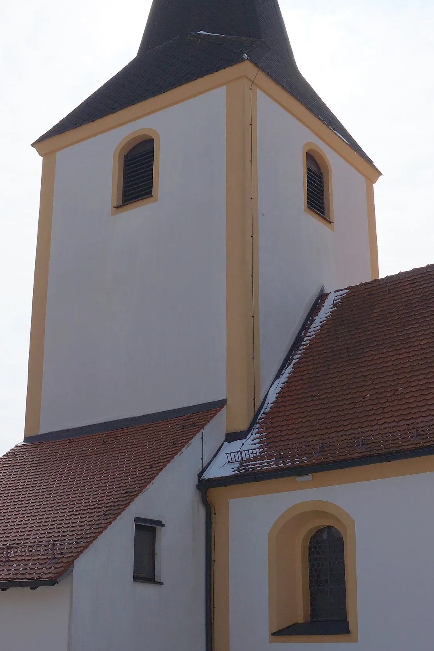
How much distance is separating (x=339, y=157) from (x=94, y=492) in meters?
9.76

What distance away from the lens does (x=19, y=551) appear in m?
13.6

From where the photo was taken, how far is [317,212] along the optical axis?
64.1 feet

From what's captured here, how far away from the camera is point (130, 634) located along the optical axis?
13.1m

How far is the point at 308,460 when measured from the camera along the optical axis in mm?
13921

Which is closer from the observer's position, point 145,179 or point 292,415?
point 292,415

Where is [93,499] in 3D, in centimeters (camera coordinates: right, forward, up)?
(-184, 1434, -258)

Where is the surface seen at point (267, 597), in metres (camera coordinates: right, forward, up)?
(0.74, 14.01, -3.97)

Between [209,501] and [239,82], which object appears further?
[239,82]

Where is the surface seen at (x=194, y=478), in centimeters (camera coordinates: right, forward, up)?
(-35, 1499, -237)

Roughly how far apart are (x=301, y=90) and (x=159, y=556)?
1055cm

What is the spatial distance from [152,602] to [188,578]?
0.93 metres

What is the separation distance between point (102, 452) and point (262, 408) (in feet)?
9.25

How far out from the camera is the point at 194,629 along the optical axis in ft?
46.8

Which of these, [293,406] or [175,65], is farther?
[175,65]

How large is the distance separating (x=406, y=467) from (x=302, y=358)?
14.5ft

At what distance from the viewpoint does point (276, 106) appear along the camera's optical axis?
61.9 ft

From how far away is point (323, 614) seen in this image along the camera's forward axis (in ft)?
45.5

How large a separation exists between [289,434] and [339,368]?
5.48 ft

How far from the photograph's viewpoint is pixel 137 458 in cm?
1532

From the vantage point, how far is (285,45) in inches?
845
